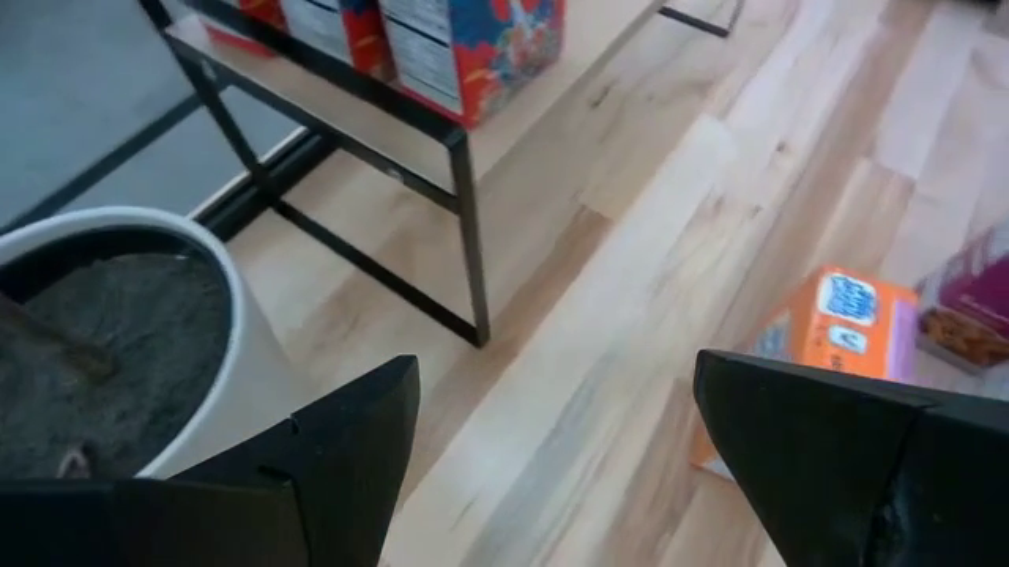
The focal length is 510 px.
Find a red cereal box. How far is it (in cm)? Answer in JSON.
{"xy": [475, 46], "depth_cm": 19.7}
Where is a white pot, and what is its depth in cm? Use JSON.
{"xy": [257, 392], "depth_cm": 20.6}
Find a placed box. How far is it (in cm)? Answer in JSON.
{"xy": [839, 329], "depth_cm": 20.1}
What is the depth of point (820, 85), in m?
0.461
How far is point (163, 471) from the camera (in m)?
0.165
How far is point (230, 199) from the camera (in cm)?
37.5
